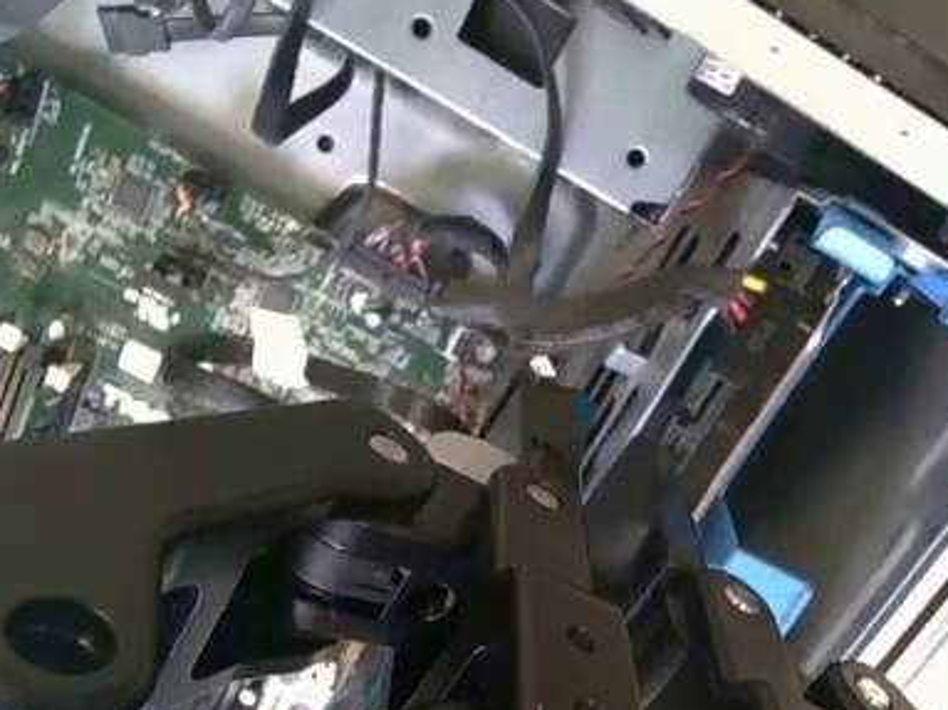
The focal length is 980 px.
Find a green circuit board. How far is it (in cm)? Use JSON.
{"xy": [40, 196], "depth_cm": 33.1}
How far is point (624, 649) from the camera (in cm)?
9.3
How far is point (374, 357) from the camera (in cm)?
34.7
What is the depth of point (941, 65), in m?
0.17
